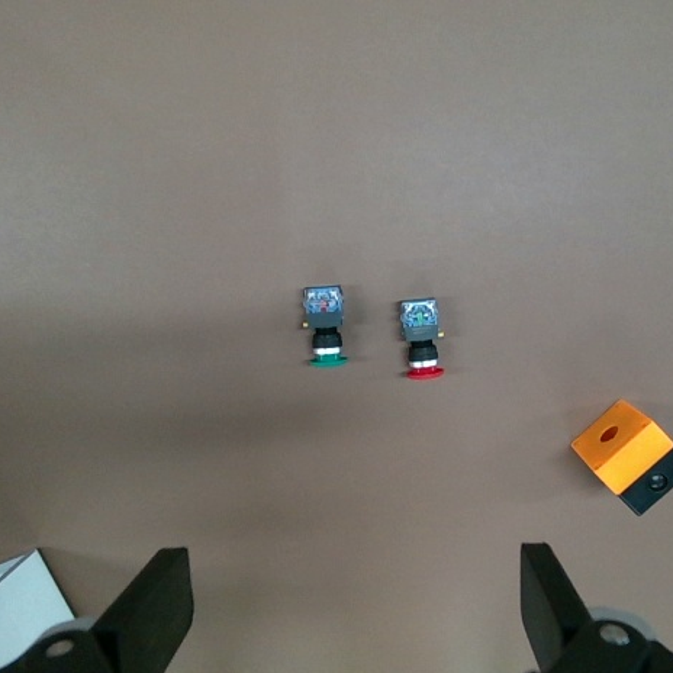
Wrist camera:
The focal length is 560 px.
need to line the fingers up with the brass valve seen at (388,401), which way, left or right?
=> I don't see any brass valve in this image.
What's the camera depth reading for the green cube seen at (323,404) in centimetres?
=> This photo doesn't show any green cube.
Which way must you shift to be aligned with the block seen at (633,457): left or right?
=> right
